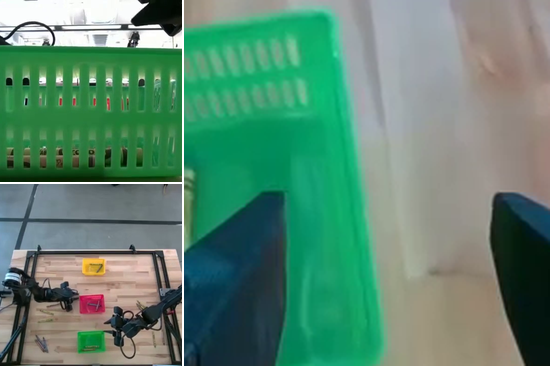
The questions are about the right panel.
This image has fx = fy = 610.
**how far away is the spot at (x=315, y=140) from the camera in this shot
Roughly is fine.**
roughly 29 cm

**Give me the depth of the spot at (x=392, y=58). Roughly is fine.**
roughly 32 cm

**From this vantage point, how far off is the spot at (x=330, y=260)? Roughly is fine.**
roughly 26 cm

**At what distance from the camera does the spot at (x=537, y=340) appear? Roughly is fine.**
roughly 9 cm

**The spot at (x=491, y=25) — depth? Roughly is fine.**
roughly 32 cm

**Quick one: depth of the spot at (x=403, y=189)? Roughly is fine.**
roughly 28 cm

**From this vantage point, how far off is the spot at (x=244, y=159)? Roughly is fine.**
roughly 29 cm

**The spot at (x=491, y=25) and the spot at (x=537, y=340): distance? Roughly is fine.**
roughly 26 cm

